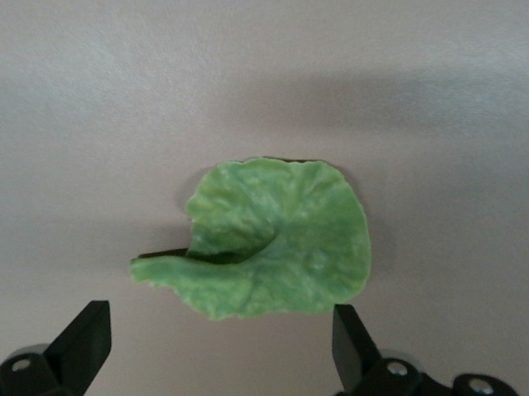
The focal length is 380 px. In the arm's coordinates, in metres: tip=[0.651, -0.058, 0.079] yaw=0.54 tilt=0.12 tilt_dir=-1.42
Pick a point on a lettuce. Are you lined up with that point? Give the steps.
Lettuce: pixel (280, 243)
Where the gripper would land: (234, 255)
Error right in the image ≈ 0.028 m
Error up in the image ≈ 0.008 m
Image right, in the arm's axes = (cos(yaw), sin(yaw)) = (cos(0.54), sin(0.54)) = (0.858, 0.514)
Image up, in the arm's axes = (-sin(yaw), cos(yaw)) = (-0.514, 0.858)
Move = error right · image right + error up · image up = 0.028 · (0.858, 0.514) + 0.008 · (-0.514, 0.858) = (0.020, 0.021) m
Goal = tip + move = (0.651, -0.058) + (0.020, 0.021) = (0.671, -0.037) m
Length of the move = √(0.020² + 0.021²) = 0.029 m
Lined up (within 0.02 m)? 0.029 ≥ 0.02, so no
